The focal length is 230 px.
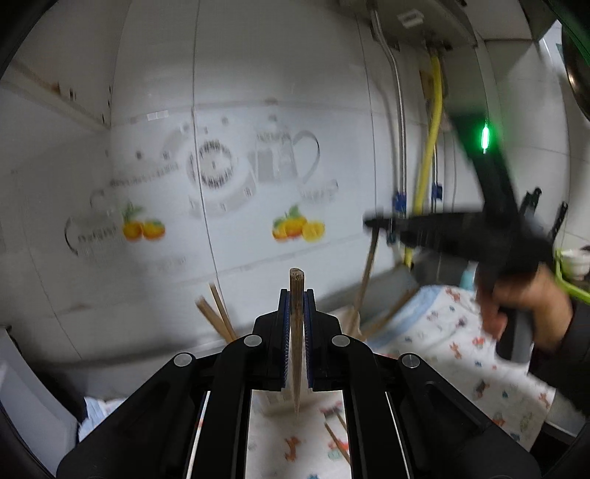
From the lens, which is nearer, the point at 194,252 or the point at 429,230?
the point at 429,230

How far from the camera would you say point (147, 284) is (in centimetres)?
28.0

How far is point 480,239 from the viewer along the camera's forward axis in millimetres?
100

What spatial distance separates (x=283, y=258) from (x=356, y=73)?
382mm

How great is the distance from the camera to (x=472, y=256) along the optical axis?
10.6cm

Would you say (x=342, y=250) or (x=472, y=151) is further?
(x=342, y=250)

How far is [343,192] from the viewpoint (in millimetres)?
402

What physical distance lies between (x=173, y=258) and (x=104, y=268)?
11.6 centimetres

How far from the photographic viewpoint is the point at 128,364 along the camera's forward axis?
0.844 feet

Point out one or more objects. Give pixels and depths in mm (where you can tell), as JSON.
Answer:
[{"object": "patterned cloth", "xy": [443, 332], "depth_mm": 421}, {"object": "wooden chopstick", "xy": [296, 332]}]

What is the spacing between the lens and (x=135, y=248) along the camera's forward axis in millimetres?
260

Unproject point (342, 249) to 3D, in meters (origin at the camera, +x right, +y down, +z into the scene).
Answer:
(0.086, 0.021, 0.437)

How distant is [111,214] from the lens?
232 millimetres

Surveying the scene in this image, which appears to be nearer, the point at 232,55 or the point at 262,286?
the point at 232,55

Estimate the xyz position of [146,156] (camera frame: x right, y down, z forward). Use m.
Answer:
(-0.200, -0.108, 0.238)

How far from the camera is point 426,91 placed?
1.464 feet

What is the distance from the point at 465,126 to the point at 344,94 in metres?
0.319

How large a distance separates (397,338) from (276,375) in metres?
0.474
